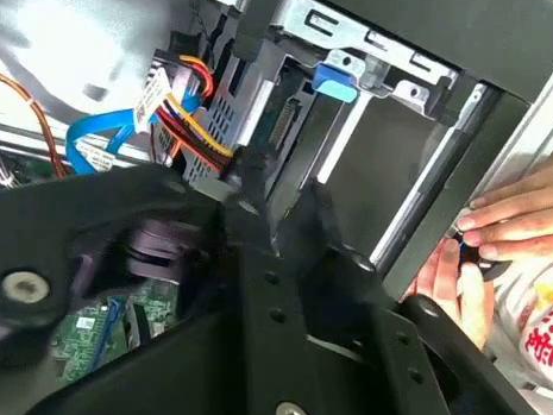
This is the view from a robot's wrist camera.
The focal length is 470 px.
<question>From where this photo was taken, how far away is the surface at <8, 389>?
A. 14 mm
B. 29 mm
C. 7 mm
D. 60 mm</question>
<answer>D.</answer>
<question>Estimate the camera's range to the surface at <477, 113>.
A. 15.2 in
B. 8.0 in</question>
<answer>B.</answer>
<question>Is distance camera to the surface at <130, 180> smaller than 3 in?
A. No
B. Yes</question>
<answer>A.</answer>
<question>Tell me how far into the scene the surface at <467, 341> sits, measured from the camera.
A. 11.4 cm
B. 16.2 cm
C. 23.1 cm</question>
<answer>A.</answer>
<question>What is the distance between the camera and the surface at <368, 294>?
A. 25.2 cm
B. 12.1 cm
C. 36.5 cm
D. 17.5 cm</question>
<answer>B.</answer>
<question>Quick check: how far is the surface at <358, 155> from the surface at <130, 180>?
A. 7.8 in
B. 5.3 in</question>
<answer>A.</answer>
